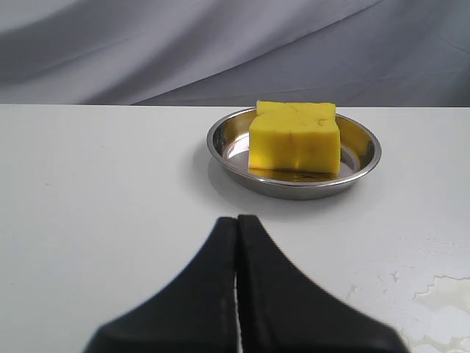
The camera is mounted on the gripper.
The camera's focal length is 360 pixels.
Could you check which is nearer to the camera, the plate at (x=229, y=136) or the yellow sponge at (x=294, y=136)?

It looks like the yellow sponge is nearer.

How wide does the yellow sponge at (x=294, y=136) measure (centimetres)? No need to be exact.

I'd estimate 11 centimetres.

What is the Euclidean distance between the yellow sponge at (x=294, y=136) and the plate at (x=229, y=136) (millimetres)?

That's roughly 118 millimetres.

